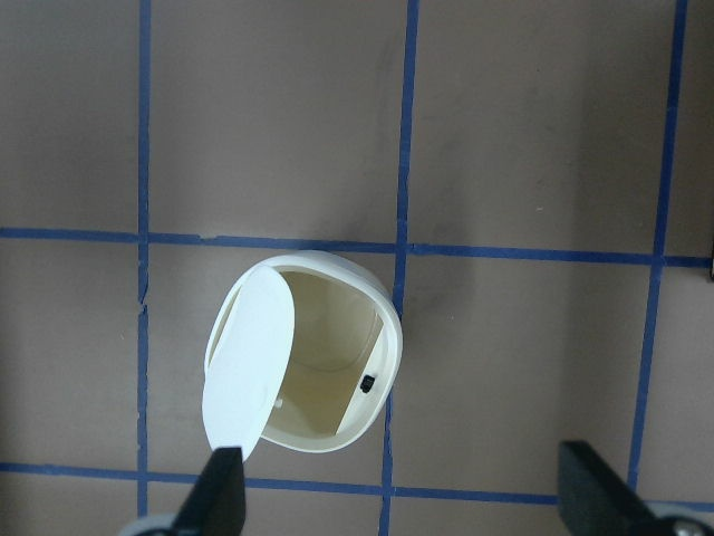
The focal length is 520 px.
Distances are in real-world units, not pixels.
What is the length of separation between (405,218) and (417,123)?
0.086 m

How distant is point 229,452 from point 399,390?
373 mm

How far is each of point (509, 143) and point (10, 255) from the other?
0.483 metres

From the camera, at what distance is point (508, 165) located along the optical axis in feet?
1.538

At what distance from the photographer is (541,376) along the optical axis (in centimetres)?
49.1

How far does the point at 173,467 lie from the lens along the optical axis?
1.690 ft

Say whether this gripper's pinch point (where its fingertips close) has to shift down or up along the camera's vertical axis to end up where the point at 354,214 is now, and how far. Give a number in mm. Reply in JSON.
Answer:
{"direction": "up", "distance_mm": 106}

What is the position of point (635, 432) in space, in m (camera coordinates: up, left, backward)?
(-0.161, -0.261, -0.494)

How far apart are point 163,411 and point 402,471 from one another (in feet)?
0.796

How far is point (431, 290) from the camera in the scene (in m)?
0.485

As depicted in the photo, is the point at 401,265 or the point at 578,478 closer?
the point at 578,478

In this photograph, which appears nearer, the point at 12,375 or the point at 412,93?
the point at 412,93

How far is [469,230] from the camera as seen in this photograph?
0.477 metres

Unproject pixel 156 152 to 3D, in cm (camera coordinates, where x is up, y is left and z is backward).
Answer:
(10.4, 19.1, -47.7)

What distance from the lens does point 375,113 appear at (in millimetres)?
467

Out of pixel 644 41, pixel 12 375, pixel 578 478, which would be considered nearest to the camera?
pixel 578 478

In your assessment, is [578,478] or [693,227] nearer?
[578,478]

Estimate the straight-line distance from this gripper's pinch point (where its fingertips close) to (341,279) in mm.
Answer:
199

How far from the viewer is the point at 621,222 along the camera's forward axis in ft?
1.545

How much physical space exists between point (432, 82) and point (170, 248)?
11.31 inches

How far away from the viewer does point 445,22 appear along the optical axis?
45.6 cm

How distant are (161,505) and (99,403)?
0.394ft

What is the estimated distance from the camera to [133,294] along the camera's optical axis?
495 millimetres

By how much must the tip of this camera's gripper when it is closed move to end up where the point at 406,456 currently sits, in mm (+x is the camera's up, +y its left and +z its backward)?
(-127, -31, -345)

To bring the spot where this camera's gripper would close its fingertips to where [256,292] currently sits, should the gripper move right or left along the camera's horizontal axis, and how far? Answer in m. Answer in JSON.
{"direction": "left", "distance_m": 0.081}

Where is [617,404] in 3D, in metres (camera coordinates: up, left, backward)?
(-0.134, -0.242, -0.491)

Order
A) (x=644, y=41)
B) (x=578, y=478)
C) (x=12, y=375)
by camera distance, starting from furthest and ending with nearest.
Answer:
(x=12, y=375) > (x=644, y=41) > (x=578, y=478)
